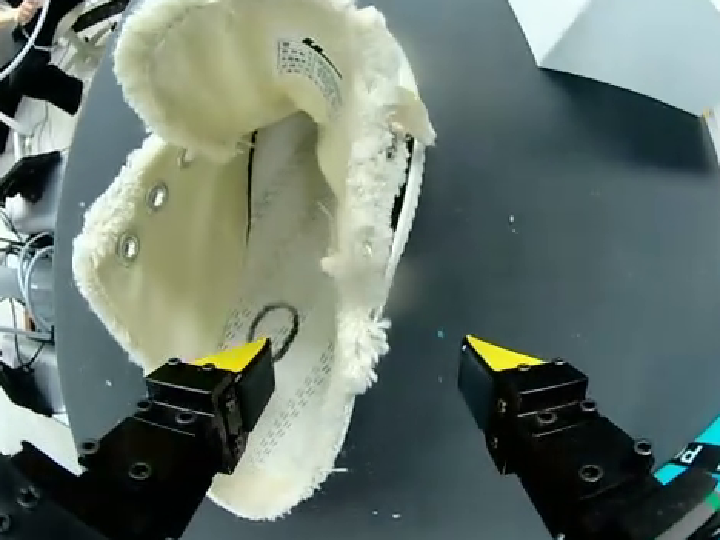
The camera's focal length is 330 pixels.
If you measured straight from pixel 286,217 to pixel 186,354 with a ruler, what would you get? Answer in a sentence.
The segment joining pixel 286,217 and pixel 186,354 has a length of 3.3 inches.
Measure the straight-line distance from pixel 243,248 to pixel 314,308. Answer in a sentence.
The distance from pixel 243,248 to pixel 314,308 is 1.8 inches.
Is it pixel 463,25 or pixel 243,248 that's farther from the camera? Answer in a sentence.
Given pixel 463,25 and pixel 243,248, the farther one from the lens is pixel 463,25.
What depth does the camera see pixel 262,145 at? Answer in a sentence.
The depth of pixel 262,145 is 6.3 inches.
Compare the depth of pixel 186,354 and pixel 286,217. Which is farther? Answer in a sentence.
Depth comparison of pixel 186,354 and pixel 286,217: the farther is pixel 286,217.
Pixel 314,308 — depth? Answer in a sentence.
The camera sees pixel 314,308 at a depth of 6.2 inches.
